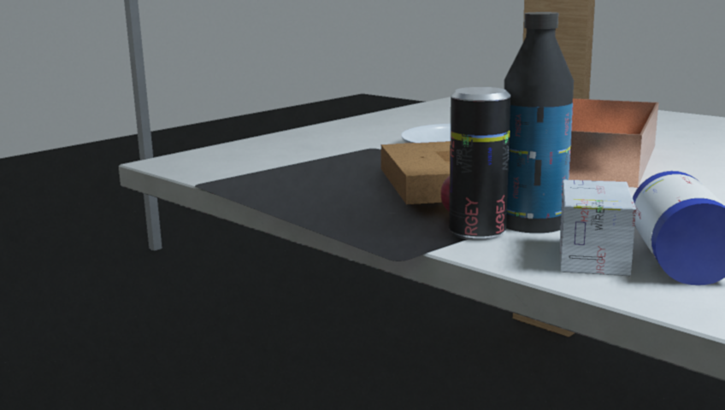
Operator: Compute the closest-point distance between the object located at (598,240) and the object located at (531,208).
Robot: 2.2 centimeters
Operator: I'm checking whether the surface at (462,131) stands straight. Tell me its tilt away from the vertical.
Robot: 0 degrees
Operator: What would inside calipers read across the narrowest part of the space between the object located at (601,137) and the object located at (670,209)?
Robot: 14.2 centimeters
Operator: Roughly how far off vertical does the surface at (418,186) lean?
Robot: 0 degrees
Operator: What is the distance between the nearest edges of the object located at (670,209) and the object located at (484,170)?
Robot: 10.8 centimeters
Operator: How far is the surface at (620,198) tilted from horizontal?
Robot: 0 degrees
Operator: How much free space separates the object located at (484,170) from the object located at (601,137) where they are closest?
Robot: 18.6 centimeters
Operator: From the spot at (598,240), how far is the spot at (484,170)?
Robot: 12.2 centimeters
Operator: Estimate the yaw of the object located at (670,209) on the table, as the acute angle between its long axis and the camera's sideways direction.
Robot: 83 degrees
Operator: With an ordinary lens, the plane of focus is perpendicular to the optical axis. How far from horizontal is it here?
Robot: 73 degrees
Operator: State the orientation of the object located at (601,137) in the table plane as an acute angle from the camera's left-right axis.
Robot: 66 degrees
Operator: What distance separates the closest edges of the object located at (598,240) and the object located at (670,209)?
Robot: 0.5 centimeters
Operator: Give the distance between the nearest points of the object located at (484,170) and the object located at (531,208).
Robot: 0.4 centimeters
